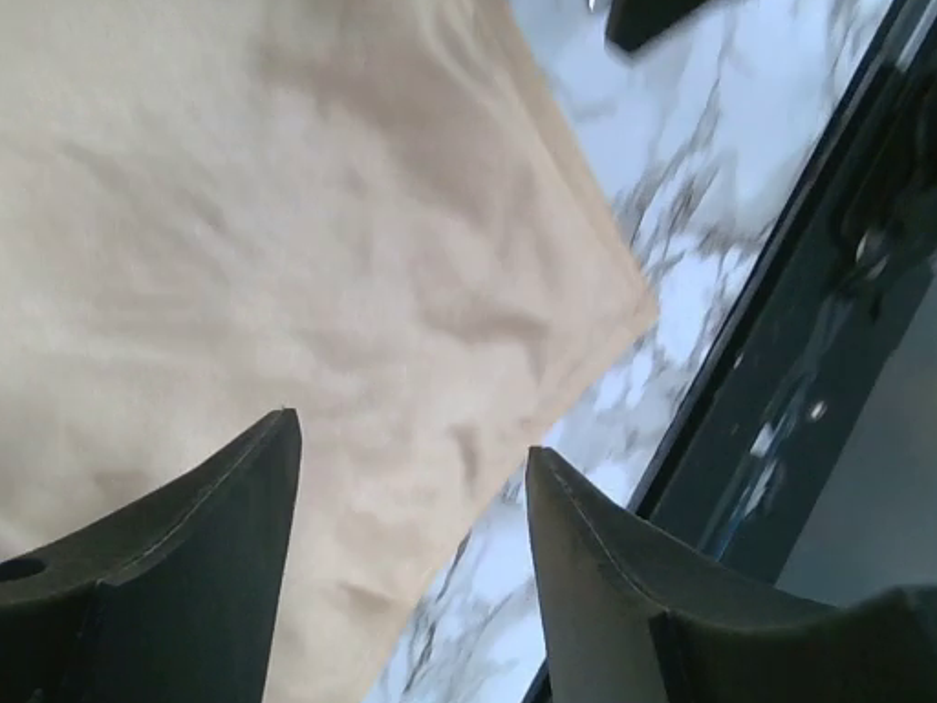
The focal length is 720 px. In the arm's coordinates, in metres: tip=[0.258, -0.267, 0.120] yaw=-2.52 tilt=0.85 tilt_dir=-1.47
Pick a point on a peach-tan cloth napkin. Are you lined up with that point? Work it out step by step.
Peach-tan cloth napkin: pixel (189, 180)
Going straight down, the gripper lands at: (263, 384)
Offset right in the picture ≈ -0.022 m
Offset up in the picture ≈ 0.066 m
Picture right, in the arm's axes = (cos(yaw), sin(yaw)) = (cos(-2.52), sin(-2.52)) = (-0.813, -0.582)
Picture up, in the arm's axes = (-sin(yaw), cos(yaw)) = (0.582, -0.813)
Move = offset right × picture right + offset up × picture up = -0.022 × (-0.813, -0.582) + 0.066 × (0.582, -0.813) = (0.056, -0.041) m
Goal = tip + move = (0.258, -0.267) + (0.056, -0.041) = (0.314, -0.308) m
Length of the move = √(0.056² + (-0.041)²) = 0.069 m
Lined up (within 0.02 m)? 0.069 ≥ 0.02, so no
